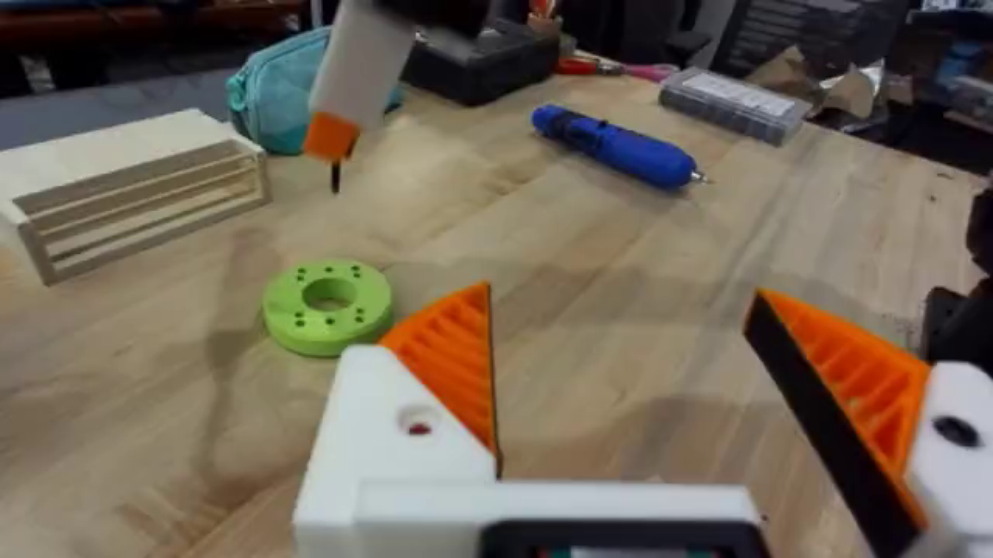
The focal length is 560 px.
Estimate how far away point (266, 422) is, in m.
0.33
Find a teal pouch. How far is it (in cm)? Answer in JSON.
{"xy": [270, 84], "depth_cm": 55.8}
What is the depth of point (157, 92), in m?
1.24
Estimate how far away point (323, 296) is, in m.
0.41
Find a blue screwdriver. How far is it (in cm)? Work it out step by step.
Pixel: (636, 154)
Endpoints: (536, 111), (700, 181)
Size in the image = sqrt((700 - 536)^2 + (181 - 111)^2) = 178 px
Physical size ≈ 21.1 cm
Distance = focal length * physical size / size in the image = 560 * 21.1 / 178 = 66.4 cm
